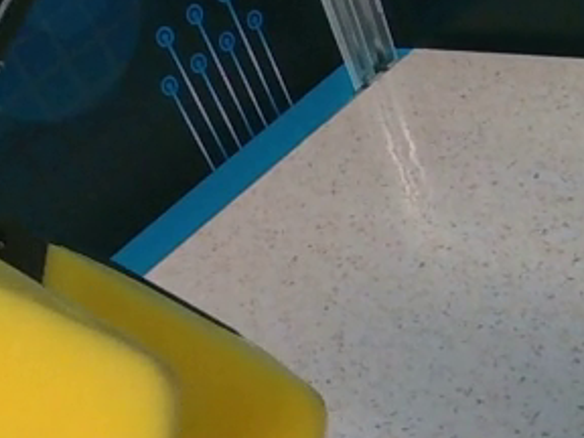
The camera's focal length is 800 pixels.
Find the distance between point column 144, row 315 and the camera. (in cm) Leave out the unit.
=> 12.7
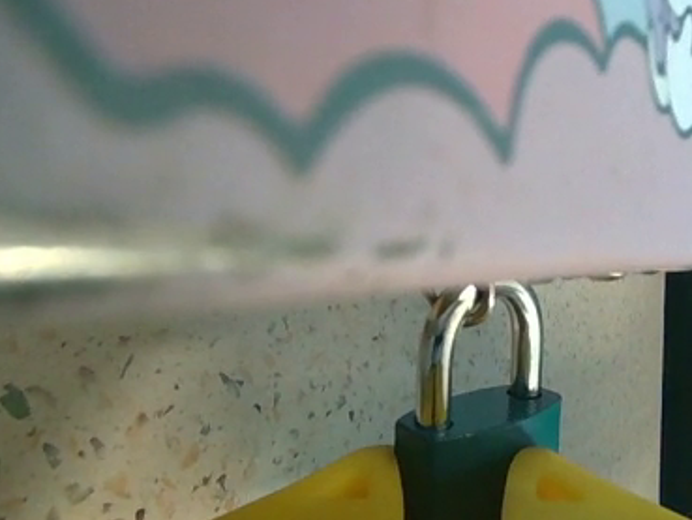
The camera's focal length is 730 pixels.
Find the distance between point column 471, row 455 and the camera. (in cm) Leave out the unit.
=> 8.6
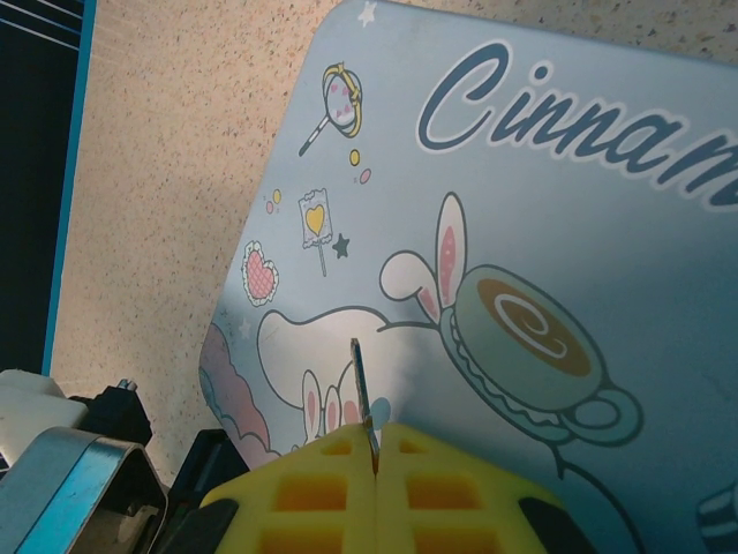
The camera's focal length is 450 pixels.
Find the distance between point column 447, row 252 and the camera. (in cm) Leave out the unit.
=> 9.0
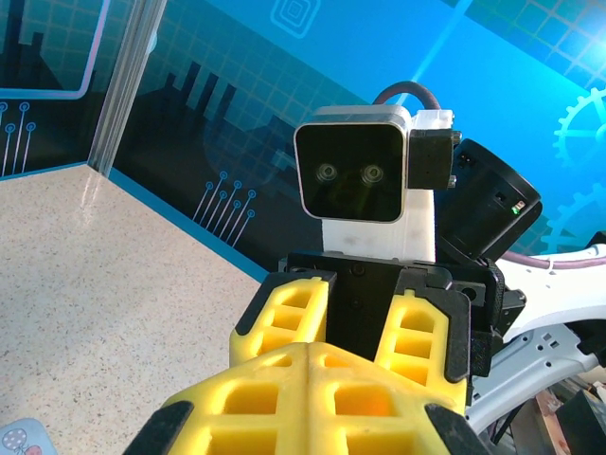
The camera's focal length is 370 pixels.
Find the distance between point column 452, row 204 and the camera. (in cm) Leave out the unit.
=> 21.1
